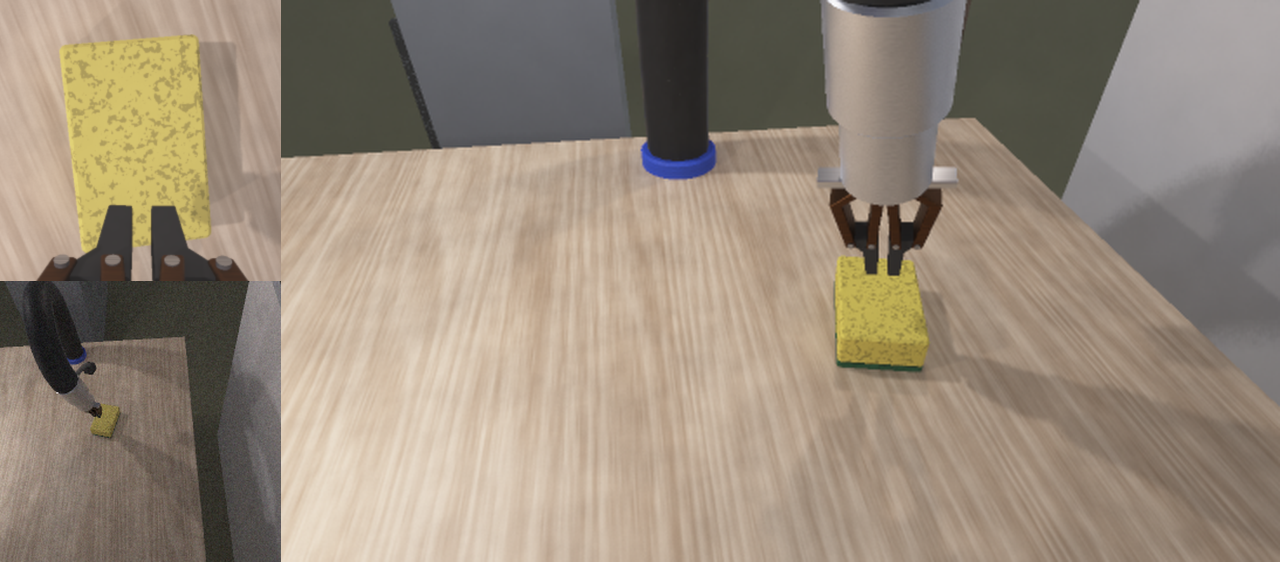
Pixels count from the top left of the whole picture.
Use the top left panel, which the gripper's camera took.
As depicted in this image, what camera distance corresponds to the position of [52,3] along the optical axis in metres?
0.215

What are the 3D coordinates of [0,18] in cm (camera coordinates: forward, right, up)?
(21.2, -7.9, 6.9)

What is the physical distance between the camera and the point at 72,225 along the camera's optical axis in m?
0.234

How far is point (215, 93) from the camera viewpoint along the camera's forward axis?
0.234m

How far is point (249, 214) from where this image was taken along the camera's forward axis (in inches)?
9.75

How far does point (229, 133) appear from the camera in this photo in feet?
0.783

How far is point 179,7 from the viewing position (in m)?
0.224

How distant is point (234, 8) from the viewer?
228 mm

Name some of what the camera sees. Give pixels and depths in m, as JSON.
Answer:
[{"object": "sponge", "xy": [136, 132], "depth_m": 0.196}]

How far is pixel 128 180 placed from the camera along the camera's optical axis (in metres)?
0.198

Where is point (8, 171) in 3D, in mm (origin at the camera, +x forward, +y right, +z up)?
(225, -78, -18)
